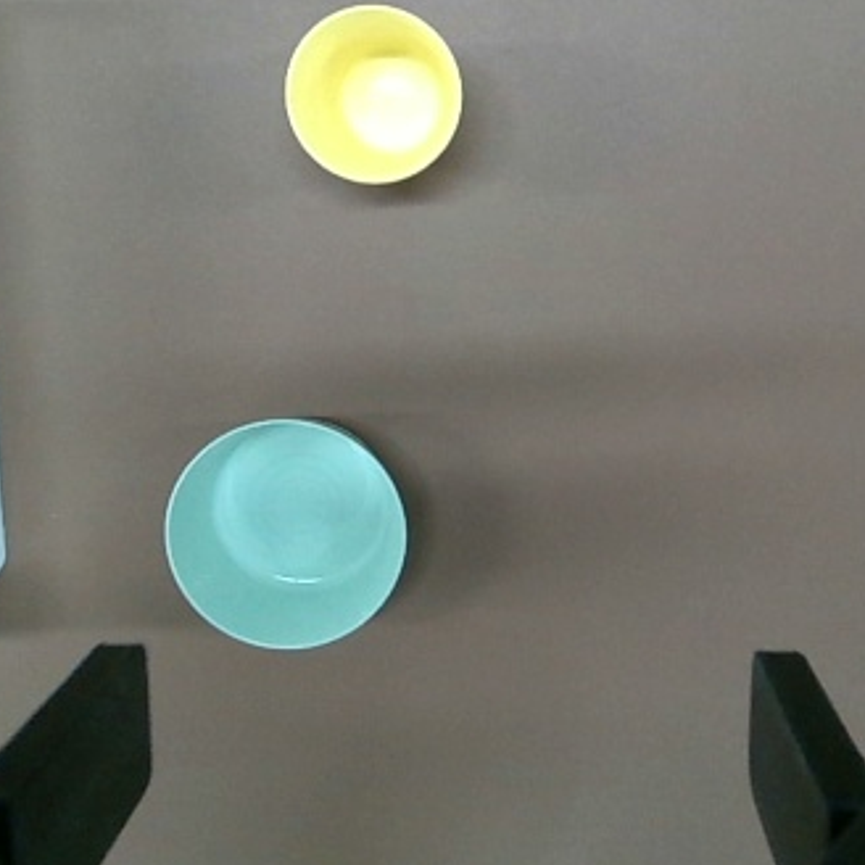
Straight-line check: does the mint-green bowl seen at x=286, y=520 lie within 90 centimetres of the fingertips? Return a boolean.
True
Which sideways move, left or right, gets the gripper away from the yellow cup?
Right
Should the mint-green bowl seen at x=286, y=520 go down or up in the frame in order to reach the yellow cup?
Up
